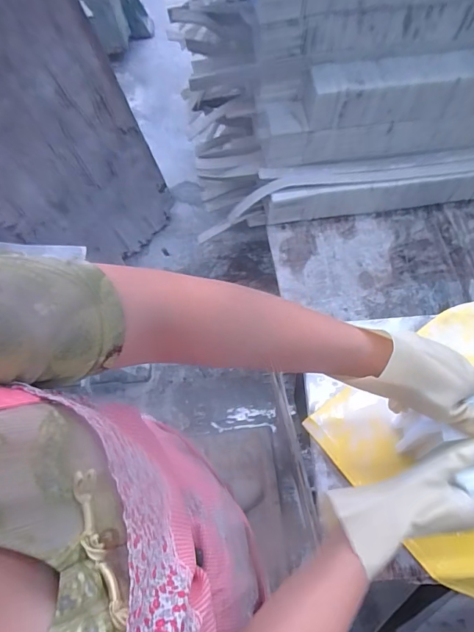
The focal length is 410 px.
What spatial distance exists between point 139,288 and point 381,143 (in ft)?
3.862

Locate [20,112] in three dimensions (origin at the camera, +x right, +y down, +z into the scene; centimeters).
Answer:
(-51.5, -47.6, 120.5)

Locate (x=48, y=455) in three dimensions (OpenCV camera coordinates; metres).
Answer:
(-0.087, 0.068, 0.198)

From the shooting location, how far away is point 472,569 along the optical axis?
14.34 inches

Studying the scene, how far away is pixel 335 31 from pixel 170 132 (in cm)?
99.2

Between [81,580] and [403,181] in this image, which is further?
[403,181]

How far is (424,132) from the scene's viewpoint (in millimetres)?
1214

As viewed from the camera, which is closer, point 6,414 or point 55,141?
point 6,414

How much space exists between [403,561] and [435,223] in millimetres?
1134

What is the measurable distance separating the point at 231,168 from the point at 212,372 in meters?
0.622

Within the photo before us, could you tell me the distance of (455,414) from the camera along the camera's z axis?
324 mm

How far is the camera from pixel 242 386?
52.93 inches

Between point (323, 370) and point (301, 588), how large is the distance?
0.571ft

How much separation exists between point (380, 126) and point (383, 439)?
40.67 inches

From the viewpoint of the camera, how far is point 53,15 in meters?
1.183

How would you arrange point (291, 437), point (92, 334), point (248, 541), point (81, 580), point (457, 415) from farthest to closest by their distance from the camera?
point (291, 437) → point (248, 541) → point (457, 415) → point (92, 334) → point (81, 580)

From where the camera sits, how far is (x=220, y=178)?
1340 mm

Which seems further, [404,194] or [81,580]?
[404,194]

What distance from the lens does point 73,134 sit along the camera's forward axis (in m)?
1.337

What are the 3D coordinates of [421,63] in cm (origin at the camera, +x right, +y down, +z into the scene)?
(50.7, -65.3, 118.2)

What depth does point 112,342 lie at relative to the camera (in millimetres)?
264

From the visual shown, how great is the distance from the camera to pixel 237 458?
3.935 feet

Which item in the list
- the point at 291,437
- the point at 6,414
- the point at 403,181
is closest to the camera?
the point at 6,414
